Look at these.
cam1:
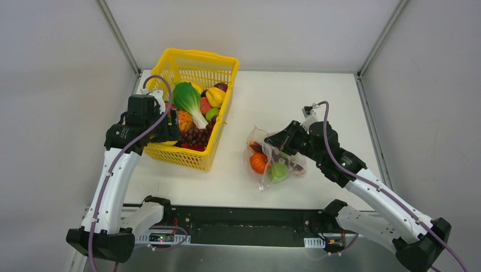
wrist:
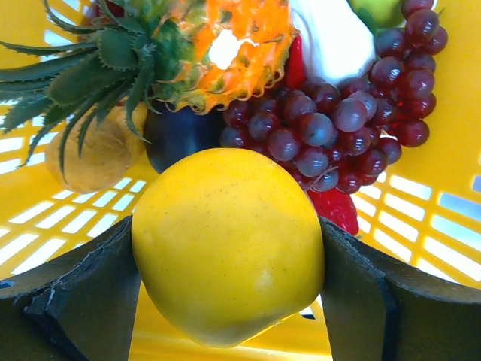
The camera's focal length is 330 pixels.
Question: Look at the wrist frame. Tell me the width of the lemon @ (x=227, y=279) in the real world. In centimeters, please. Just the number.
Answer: 6.8

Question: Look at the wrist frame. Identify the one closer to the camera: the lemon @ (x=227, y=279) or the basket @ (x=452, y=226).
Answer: lemon

